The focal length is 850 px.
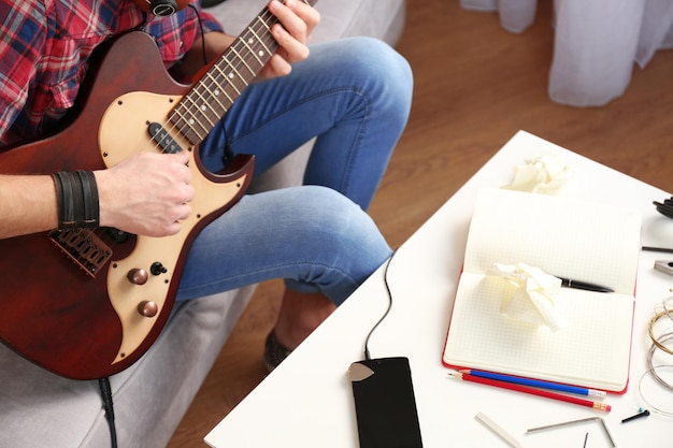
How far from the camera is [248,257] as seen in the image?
1167 millimetres

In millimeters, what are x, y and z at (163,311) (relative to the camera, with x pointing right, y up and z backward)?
(-237, -120, -1165)

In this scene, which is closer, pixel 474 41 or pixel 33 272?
pixel 33 272

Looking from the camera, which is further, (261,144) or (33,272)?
(261,144)

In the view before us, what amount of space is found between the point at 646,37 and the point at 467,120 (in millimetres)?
478

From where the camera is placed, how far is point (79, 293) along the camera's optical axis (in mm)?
1092

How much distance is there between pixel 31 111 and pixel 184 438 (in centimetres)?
64

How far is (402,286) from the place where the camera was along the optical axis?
1069 millimetres

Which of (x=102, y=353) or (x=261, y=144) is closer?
(x=102, y=353)

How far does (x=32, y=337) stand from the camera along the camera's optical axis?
3.46ft

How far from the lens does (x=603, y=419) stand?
910 millimetres

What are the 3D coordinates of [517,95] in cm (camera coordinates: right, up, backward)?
(44, 31, -206)

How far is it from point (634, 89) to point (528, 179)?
1.02 m

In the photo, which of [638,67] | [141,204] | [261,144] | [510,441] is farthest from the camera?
[638,67]

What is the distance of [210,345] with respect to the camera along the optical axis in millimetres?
1423

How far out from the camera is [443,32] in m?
2.31

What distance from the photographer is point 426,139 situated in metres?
1.99

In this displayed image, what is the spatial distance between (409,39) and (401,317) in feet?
4.64

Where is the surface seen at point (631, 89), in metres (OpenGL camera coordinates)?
(0.70, 0.32, -2.02)

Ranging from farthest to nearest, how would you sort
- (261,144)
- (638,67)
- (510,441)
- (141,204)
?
1. (638,67)
2. (261,144)
3. (141,204)
4. (510,441)

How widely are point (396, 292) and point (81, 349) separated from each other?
0.42m

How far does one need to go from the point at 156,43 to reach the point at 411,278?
487mm

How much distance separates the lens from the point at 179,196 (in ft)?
3.58
